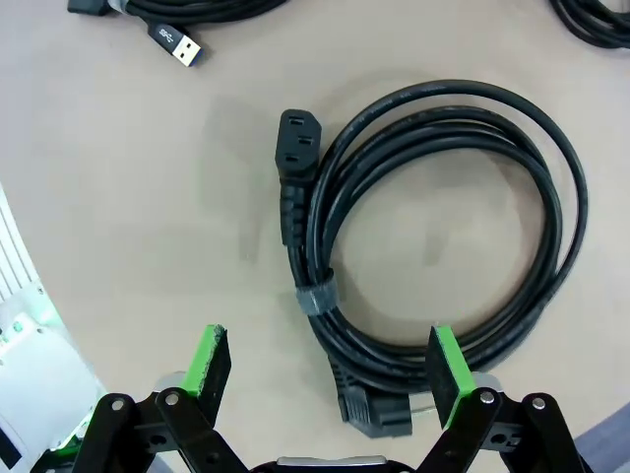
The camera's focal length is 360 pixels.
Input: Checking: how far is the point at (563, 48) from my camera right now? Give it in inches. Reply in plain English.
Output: The point at (563, 48) sits about 5.4 inches away.
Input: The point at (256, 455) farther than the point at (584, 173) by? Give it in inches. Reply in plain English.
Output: Depth difference is 3.1 inches.
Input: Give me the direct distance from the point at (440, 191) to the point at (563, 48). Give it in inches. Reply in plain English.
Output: Close to 4.5 inches.
